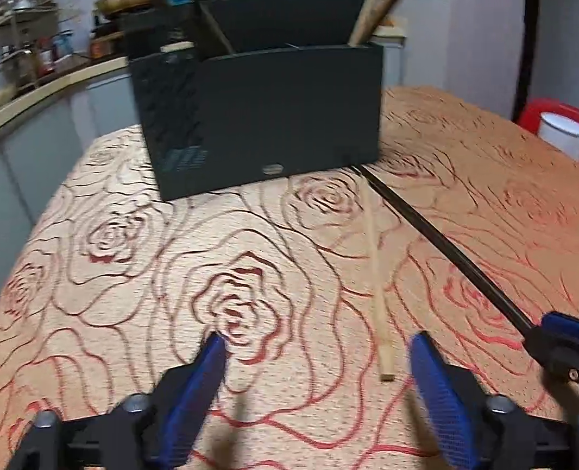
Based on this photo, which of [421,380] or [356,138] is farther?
[356,138]

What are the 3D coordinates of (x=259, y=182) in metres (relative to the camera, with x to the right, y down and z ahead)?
(-0.026, -0.046, 0.294)

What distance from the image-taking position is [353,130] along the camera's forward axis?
11.24 inches

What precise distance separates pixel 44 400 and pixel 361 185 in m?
0.279

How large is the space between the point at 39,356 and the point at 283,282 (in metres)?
0.165

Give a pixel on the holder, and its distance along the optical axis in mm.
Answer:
(262, 116), 260 mm

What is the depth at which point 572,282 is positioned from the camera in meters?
0.167

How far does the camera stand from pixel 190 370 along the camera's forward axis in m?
0.090

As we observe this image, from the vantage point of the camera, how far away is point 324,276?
0.640 feet

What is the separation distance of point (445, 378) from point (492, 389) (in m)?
0.071

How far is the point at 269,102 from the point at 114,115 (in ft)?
3.299

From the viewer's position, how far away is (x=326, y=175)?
0.970ft

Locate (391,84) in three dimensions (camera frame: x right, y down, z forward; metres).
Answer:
(0.368, -0.567, 1.119)

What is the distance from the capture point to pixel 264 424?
126mm

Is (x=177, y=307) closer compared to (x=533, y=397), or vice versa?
(x=533, y=397)

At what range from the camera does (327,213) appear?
24.8 cm

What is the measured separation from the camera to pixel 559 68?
4.713 feet
